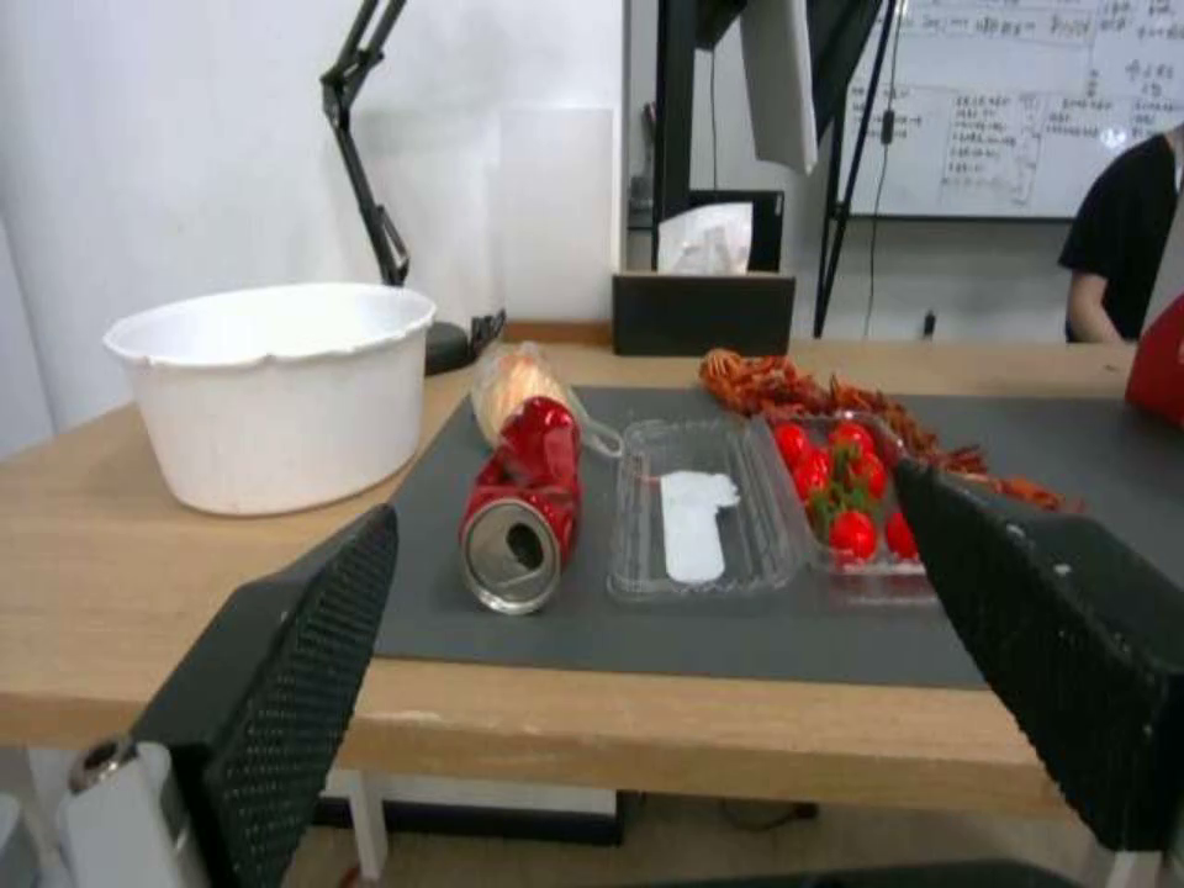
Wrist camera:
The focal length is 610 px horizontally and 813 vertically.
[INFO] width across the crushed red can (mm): 60
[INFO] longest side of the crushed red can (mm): 134
